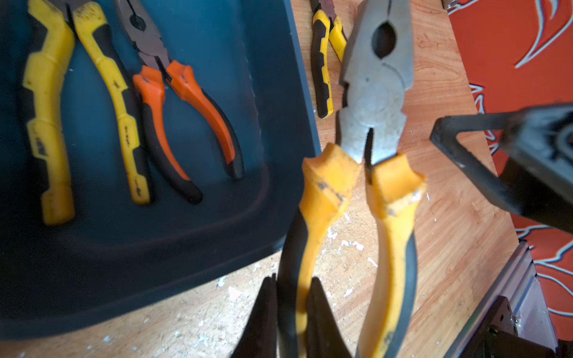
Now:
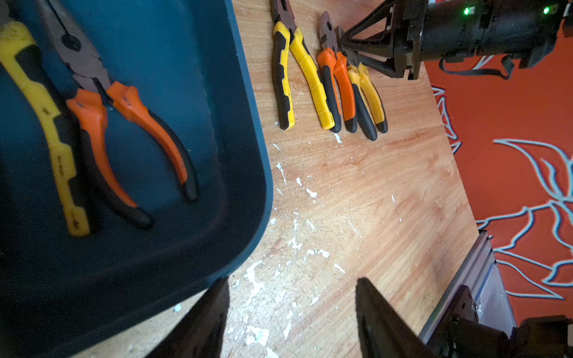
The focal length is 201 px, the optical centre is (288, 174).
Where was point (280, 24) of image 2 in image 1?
[321, 12]
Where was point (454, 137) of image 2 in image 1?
[492, 138]
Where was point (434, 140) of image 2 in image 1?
[471, 139]
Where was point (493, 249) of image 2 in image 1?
[534, 261]
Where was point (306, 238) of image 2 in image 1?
[341, 229]
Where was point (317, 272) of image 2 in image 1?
[351, 264]
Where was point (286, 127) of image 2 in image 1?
[324, 115]
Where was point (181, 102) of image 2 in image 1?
[227, 85]
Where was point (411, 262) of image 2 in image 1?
[446, 265]
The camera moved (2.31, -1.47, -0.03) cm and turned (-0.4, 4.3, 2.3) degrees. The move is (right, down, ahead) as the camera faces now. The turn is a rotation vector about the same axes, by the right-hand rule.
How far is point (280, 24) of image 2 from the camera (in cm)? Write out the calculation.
In image 1: (321, 12)
Lens distortion: small, but non-square pixels can throw off triangulation
Depth ≈ 23.5 cm
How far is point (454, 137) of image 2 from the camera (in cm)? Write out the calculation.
In image 1: (492, 138)
Lens distortion: small
With the camera's turn undone = (492, 138) rotated by (0.4, -4.3, -2.3) degrees = (462, 132)
Parallax in x = 462 - 454 = 8 px, too small to triangulate
Depth ≈ 53.2 cm
